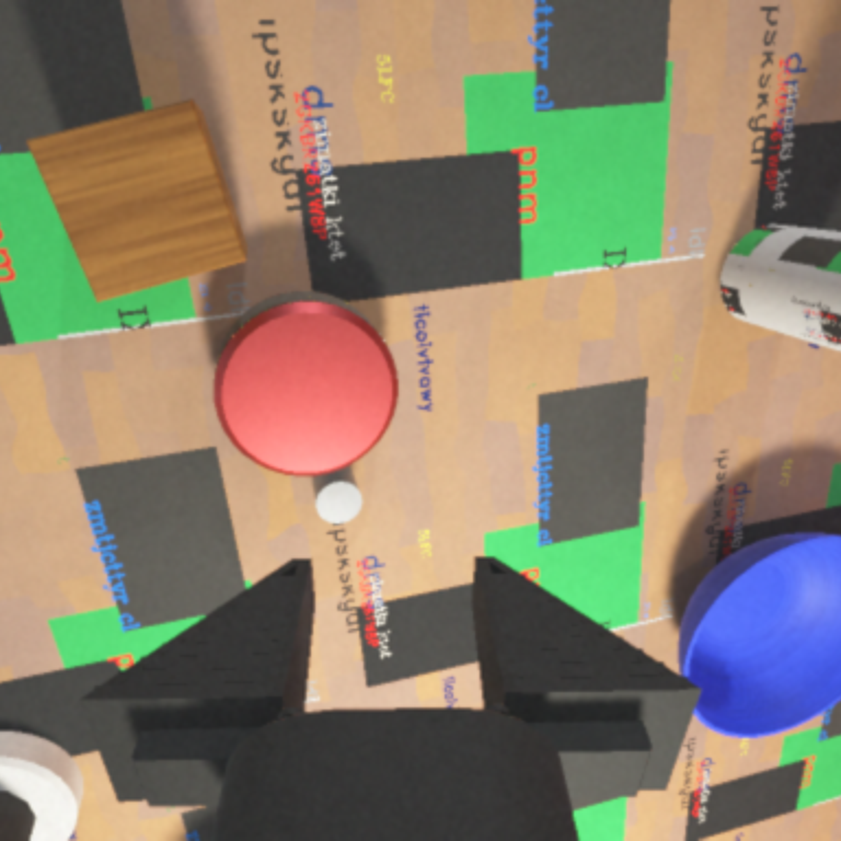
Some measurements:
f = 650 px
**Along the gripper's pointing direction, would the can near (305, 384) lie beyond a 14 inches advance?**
No

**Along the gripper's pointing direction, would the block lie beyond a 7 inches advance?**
No

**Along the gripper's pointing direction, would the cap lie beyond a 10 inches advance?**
No

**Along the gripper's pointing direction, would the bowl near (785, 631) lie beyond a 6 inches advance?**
Yes

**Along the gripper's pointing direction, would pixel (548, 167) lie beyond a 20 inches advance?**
No

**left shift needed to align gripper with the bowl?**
No

